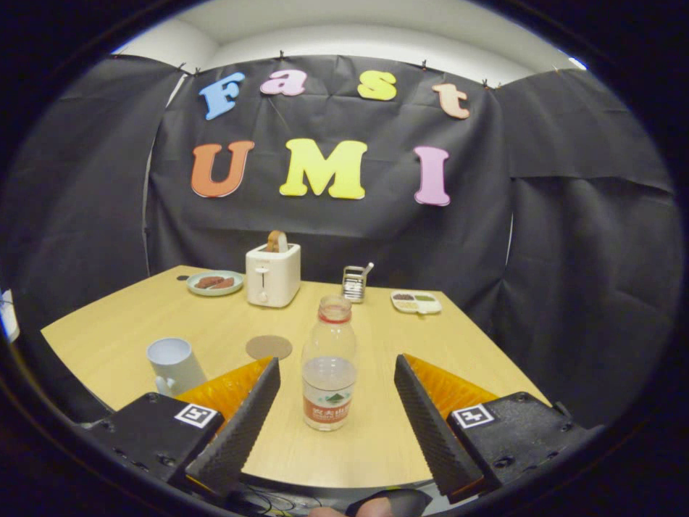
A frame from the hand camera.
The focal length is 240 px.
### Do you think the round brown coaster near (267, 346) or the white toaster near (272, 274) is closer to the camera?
Going with the round brown coaster.

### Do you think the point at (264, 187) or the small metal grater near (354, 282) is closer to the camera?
Going with the small metal grater near (354, 282).

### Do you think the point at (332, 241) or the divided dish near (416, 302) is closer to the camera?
Going with the divided dish near (416, 302).

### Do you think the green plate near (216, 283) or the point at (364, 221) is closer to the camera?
Going with the green plate near (216, 283).

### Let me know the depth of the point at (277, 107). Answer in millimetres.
It's 880 mm away.

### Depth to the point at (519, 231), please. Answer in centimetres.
Around 84.8 cm.

